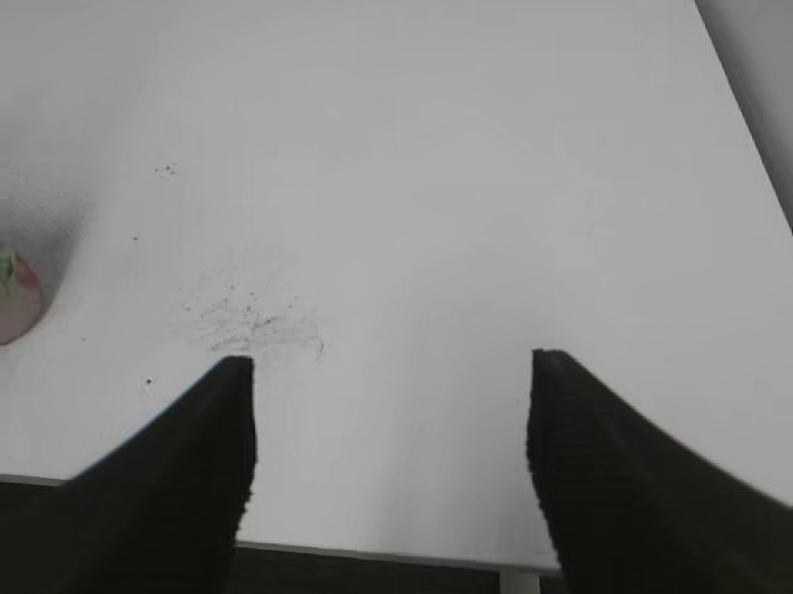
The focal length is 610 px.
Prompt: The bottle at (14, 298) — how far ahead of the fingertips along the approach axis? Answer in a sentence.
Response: In the gripper's forward direction, the gap from the tips to the bottle at (14, 298) measures 253 millimeters.

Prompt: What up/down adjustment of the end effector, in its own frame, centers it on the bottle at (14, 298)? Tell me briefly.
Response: Go 101 millimeters down.

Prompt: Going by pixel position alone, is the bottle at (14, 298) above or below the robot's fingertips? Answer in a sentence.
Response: The bottle at (14, 298) appears above the robot's fingertips in the frame.

